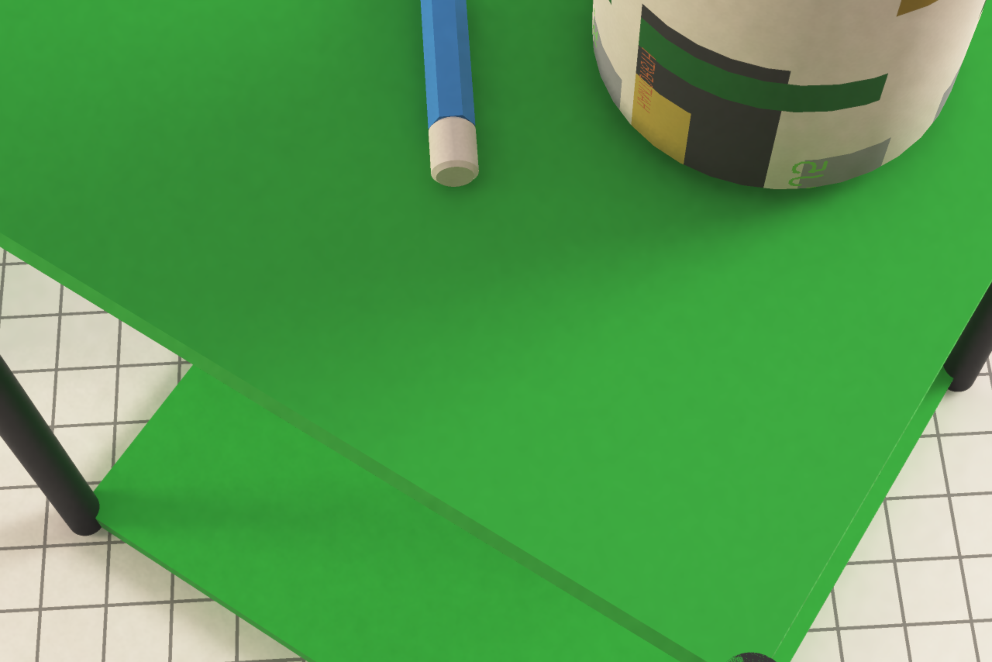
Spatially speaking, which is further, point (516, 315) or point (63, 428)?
point (63, 428)

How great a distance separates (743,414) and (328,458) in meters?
0.302

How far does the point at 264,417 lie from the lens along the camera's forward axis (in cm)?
62.7

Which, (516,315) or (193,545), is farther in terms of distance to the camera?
(193,545)

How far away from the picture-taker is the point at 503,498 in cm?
33.3

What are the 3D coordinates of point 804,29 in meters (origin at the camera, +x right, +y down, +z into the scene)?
(0.055, -0.054, 0.305)

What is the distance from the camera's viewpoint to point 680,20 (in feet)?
1.042

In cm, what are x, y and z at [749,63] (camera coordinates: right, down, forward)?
(4.7, -5.0, 31.8)

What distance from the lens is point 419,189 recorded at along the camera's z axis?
36.4 centimetres

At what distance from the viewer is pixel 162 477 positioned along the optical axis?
618 mm

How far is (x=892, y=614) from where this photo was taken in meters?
0.600

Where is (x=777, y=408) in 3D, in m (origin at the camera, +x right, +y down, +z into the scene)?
(0.056, 0.015, 0.340)

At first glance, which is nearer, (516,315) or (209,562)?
(516,315)

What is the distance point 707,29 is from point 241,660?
1.168 feet

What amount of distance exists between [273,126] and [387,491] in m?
0.263

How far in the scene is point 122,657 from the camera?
599 millimetres

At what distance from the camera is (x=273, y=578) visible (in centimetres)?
60.0

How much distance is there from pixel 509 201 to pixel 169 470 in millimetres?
295

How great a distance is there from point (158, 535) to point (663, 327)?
312mm

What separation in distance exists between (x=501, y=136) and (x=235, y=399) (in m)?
0.287

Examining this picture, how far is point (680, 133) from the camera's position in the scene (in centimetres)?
34.9
